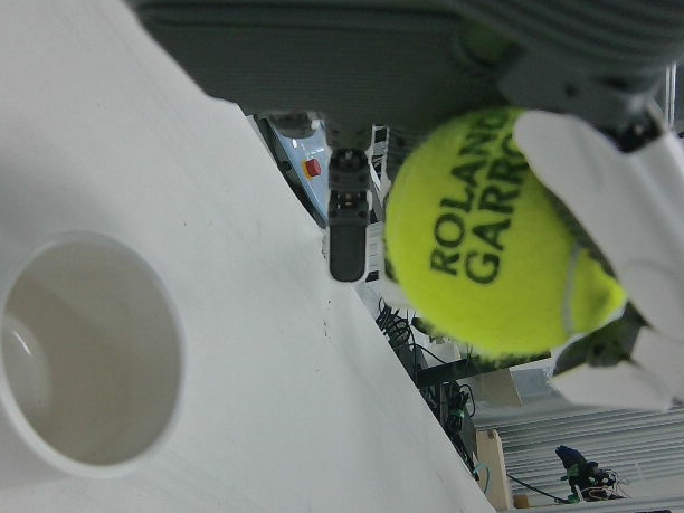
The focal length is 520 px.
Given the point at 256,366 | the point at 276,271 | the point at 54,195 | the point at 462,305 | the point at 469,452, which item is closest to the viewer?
the point at 462,305

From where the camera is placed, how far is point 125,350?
0.283 meters

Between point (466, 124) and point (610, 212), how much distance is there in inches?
1.30

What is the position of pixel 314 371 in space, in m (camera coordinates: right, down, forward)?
(-0.031, 0.131, 0.588)

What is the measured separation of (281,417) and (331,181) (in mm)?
358

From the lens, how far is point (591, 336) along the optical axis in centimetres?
11.9

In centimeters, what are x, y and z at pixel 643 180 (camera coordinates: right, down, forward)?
(4.8, -1.2, 8.1)

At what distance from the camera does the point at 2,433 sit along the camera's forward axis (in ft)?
0.578

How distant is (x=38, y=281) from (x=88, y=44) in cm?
19.9

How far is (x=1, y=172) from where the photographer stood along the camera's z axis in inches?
11.04

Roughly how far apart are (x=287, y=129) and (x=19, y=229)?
0.630ft

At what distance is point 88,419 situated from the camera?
0.271 metres

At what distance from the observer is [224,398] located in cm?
41.7

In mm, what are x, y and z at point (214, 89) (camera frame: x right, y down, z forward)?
(-24, -32, 98)

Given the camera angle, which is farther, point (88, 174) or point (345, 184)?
point (88, 174)

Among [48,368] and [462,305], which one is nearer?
[462,305]

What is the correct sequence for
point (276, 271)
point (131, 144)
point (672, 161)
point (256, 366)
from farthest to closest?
1. point (276, 271)
2. point (256, 366)
3. point (131, 144)
4. point (672, 161)

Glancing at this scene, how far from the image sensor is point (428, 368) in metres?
1.364

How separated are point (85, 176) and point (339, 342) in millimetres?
414

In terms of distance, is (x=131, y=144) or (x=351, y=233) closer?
(x=351, y=233)

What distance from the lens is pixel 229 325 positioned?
450 millimetres

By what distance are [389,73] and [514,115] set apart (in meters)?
0.028

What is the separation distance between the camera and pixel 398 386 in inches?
34.83
